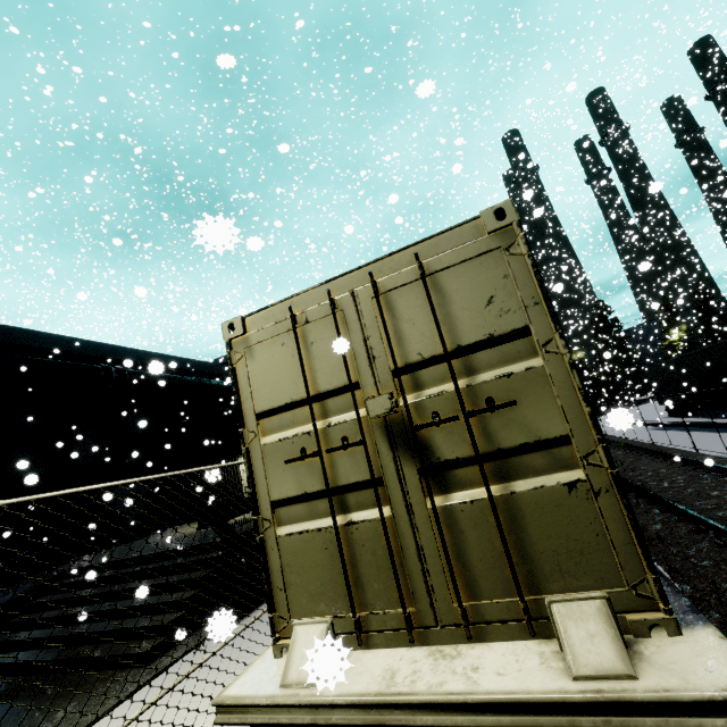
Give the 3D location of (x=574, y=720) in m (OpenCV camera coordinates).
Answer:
(0.96, 1.62, 1.65)

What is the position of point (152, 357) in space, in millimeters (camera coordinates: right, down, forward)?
(-11503, -341, 19844)

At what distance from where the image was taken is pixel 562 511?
2.16 metres

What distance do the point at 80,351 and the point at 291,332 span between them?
1802 centimetres

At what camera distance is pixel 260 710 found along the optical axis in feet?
7.25

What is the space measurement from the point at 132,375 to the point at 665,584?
20197 millimetres

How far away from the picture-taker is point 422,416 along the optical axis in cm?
254

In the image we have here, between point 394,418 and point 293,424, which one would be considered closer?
point 394,418

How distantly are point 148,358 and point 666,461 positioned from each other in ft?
76.2

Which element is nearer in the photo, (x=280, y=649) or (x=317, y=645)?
(x=317, y=645)

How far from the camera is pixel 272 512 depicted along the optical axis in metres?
2.87

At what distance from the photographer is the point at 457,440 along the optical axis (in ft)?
7.99

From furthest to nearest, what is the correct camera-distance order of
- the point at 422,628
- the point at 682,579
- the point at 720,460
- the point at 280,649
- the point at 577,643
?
the point at 720,460 > the point at 682,579 > the point at 280,649 > the point at 422,628 > the point at 577,643

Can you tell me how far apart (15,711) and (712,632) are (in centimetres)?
998

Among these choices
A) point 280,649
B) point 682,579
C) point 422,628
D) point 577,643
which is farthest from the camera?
point 682,579

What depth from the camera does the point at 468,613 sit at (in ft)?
7.42

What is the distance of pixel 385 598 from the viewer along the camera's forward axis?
247 centimetres

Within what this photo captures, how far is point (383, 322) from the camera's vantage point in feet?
8.77

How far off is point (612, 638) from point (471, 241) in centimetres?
239

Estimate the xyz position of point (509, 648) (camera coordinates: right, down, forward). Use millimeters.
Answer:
(844, 1645, 2102)

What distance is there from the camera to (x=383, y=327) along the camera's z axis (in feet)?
8.78

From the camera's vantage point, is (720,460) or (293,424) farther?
(720,460)

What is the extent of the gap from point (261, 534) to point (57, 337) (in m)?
17.9
